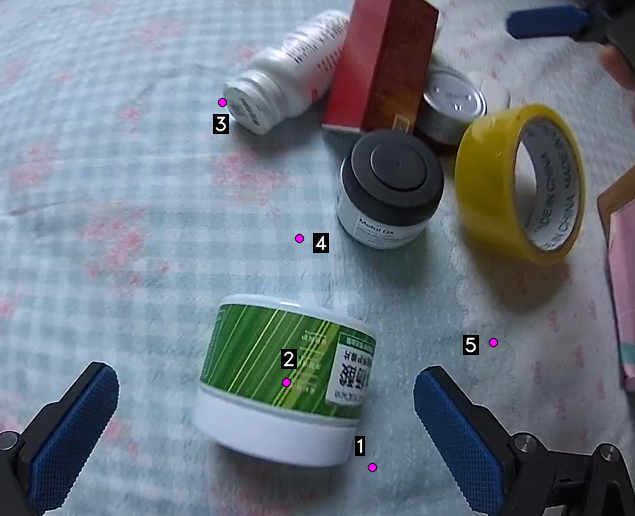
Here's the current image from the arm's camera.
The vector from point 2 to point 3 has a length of 0.192 m.
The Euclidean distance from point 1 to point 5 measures 0.100 m.
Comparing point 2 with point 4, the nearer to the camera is point 2.
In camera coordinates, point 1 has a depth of 0.158 m.
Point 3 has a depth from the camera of 0.220 m.
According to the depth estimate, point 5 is 0.189 m from the camera.
